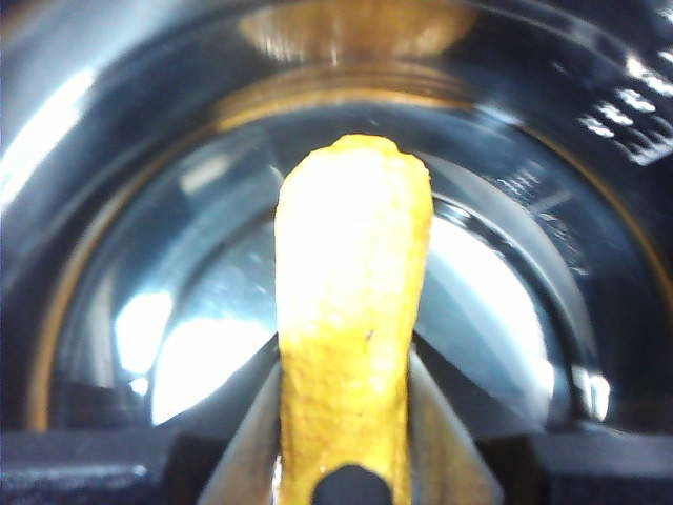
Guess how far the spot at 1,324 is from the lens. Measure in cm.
The camera is separated from the spot at 1,324 by 11.8 cm.
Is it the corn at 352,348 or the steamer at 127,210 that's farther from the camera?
Between the steamer at 127,210 and the corn at 352,348, the one that lies farther from the camera is the steamer.
